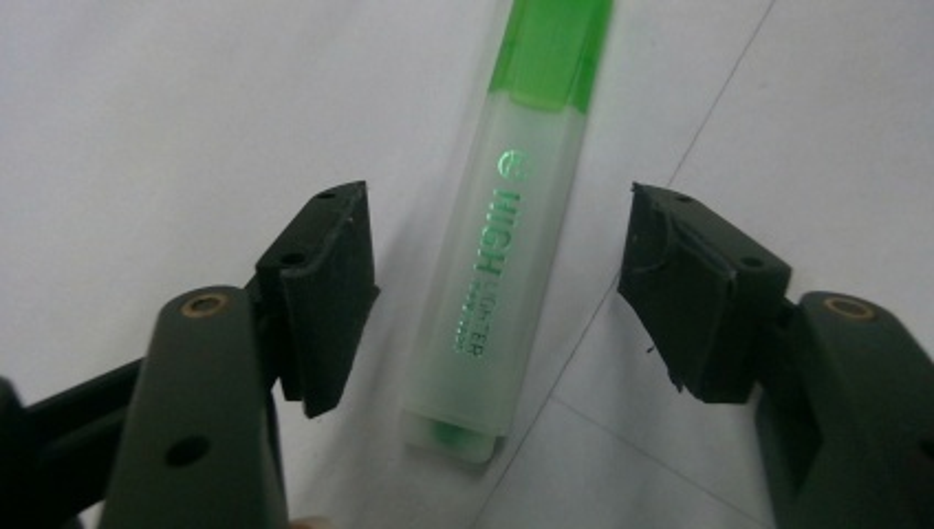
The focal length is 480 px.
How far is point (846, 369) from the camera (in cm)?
6.1
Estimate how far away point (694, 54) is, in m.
0.122
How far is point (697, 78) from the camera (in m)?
0.122
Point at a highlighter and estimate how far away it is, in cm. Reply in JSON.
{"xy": [501, 243], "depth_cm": 10.5}
